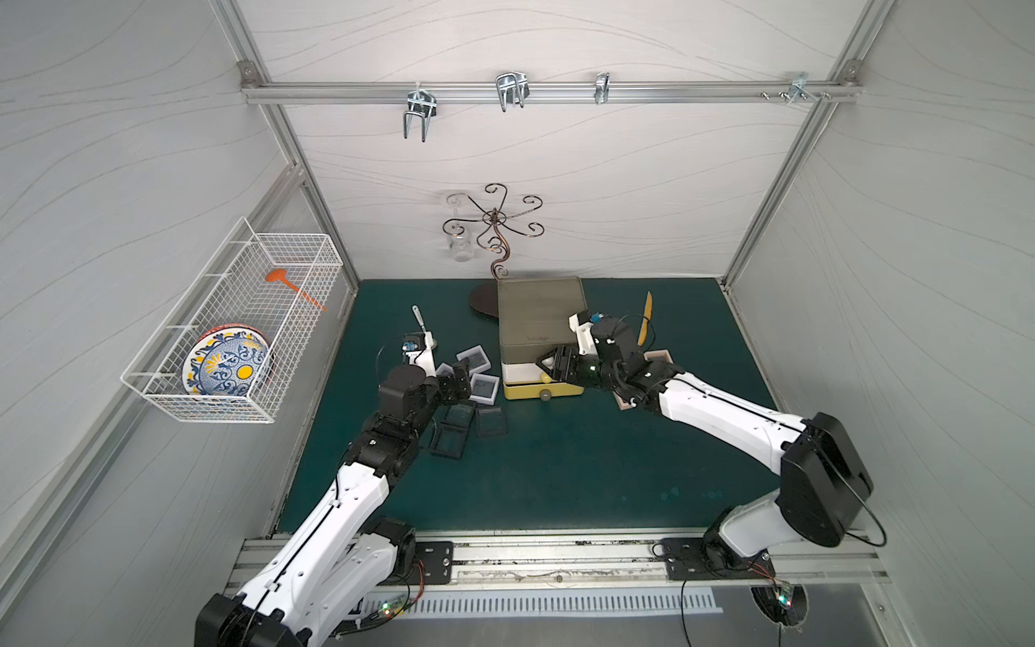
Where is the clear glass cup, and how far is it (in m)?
(462, 252), 1.055 m
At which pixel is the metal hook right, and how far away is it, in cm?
(799, 87), 77.9 cm
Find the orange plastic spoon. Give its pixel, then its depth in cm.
(278, 275), 79.8 cm
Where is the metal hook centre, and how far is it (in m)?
(511, 86), 0.782 m
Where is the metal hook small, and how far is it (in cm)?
(601, 94), 79.3 cm
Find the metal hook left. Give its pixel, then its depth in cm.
(424, 103), 80.1 cm
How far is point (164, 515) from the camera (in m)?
0.607
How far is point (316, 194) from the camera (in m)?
1.001
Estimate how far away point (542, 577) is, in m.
0.741
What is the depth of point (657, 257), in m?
1.206
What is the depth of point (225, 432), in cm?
73.2
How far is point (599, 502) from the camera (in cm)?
83.5
